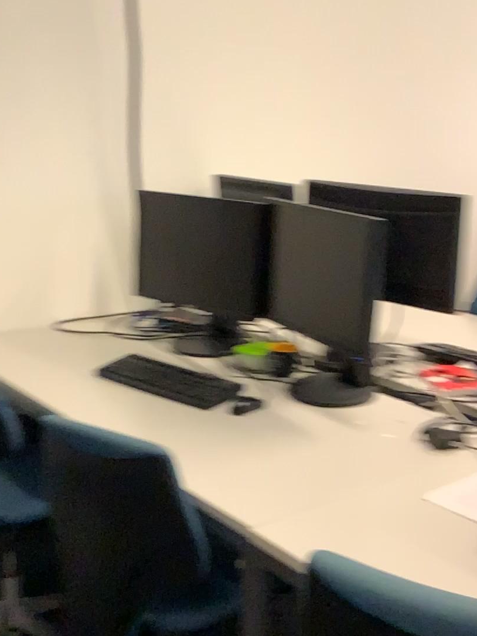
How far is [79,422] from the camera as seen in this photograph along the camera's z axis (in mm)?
2353

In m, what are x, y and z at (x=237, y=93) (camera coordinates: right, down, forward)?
(0.00, -0.87, 3.60)

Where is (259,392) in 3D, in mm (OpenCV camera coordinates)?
(59, 205, 2606)

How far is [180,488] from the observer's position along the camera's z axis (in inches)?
79.4

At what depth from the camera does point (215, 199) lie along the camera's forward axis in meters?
3.05

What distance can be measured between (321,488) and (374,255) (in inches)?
25.3

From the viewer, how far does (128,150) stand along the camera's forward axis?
11.0 feet

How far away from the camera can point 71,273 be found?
131 inches

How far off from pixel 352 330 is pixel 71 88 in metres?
1.38

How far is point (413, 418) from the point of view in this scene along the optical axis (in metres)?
2.45

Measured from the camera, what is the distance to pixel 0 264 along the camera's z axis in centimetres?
314

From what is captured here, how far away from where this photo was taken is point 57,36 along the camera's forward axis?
10.1 ft

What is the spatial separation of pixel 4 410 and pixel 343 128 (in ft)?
7.09

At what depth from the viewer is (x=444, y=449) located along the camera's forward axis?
7.43 feet

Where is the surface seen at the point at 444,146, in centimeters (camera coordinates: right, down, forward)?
(95, -79, 437)
